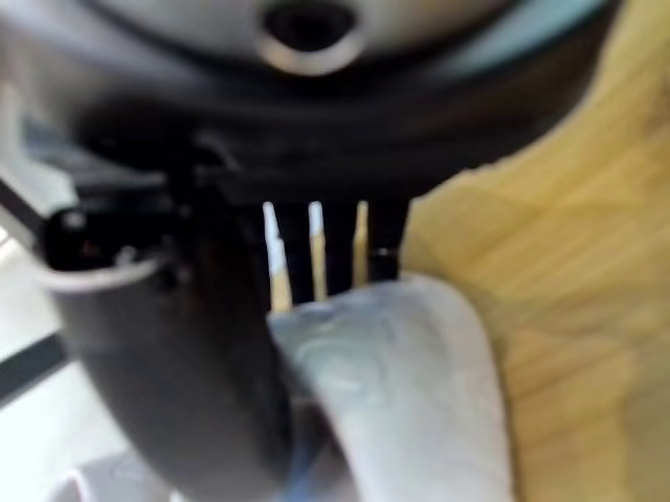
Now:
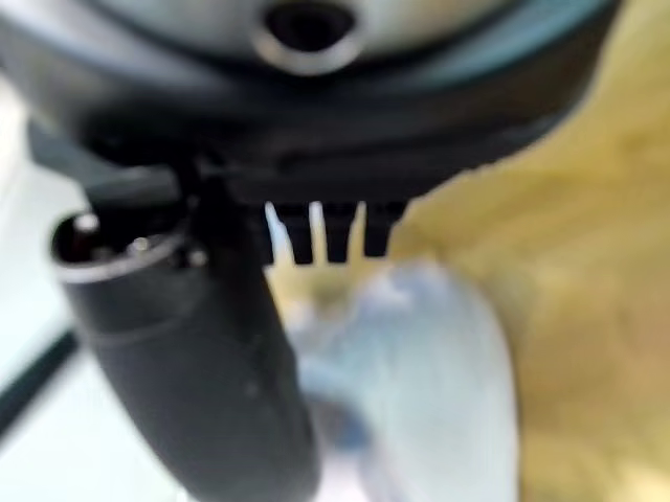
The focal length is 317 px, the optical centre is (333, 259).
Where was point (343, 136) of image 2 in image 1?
on the gripper
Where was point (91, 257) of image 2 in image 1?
on the gripper
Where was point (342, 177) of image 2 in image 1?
on the gripper
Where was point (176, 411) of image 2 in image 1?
on the gripper
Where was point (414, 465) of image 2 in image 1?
out of view
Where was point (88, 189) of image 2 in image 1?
on the gripper
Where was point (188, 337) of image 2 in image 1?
on the gripper
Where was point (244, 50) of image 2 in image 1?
on the gripper
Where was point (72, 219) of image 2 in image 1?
on the gripper
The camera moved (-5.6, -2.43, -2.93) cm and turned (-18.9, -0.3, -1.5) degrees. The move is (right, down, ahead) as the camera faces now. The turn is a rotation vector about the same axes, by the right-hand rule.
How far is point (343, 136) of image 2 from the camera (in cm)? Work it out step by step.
Match in image 1: it moves with the camera, so can't triangulate
Estimated depth ≈ 4.8 cm
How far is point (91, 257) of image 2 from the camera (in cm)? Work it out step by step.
Match in image 1: it moves with the camera, so can't triangulate
Estimated depth ≈ 5.5 cm
